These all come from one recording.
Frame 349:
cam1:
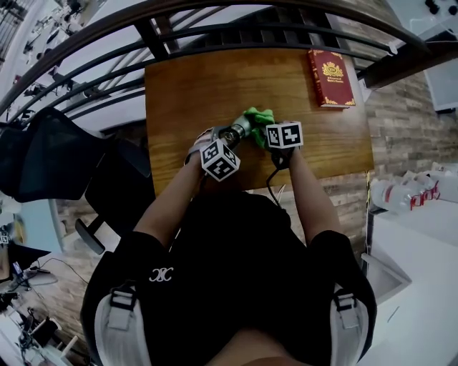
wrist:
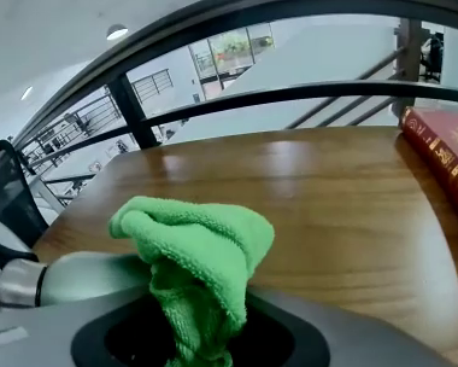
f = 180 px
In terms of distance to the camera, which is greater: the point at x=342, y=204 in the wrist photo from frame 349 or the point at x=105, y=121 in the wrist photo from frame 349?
point at x=105, y=121 in the wrist photo from frame 349
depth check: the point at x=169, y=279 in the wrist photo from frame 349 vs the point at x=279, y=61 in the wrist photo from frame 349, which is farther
point at x=279, y=61 in the wrist photo from frame 349
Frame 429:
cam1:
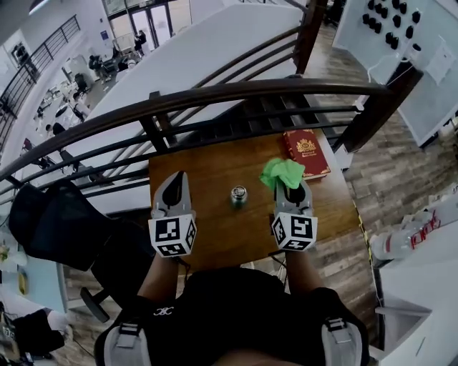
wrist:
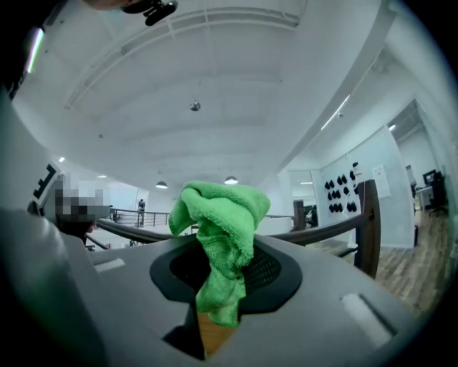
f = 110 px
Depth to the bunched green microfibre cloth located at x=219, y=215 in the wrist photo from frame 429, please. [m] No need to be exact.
0.07
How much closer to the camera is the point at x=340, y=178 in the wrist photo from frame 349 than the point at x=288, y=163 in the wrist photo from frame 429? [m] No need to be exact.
2.10
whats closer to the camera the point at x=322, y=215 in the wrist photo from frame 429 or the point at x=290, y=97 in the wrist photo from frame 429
point at x=290, y=97 in the wrist photo from frame 429
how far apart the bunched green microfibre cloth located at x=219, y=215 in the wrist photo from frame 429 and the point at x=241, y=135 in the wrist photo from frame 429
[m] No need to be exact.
3.65
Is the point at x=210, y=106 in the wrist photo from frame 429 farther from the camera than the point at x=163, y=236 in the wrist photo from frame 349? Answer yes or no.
yes
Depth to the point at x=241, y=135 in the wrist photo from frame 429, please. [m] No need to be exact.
3.39
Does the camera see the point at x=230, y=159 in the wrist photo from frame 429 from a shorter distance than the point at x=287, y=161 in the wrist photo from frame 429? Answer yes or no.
no
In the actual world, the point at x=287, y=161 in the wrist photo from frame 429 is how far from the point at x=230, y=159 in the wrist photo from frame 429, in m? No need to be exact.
2.72
